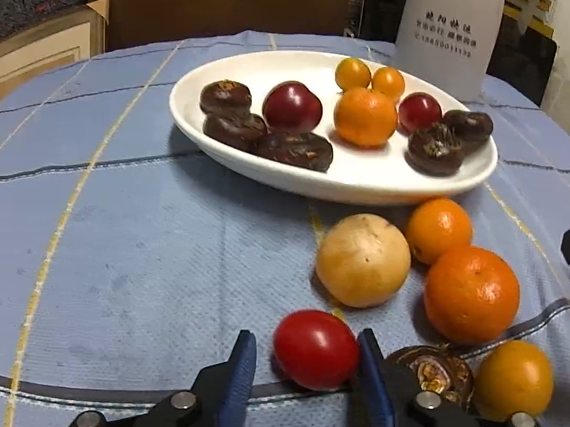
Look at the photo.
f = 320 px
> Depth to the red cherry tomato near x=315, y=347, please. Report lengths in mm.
About 106 mm
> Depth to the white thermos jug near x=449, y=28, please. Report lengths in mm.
About 298 mm
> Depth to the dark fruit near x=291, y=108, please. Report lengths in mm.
About 195 mm
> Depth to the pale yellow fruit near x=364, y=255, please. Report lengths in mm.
About 130 mm
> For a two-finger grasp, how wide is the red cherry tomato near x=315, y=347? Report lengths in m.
About 0.03 m
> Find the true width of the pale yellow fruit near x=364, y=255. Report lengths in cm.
About 4 cm
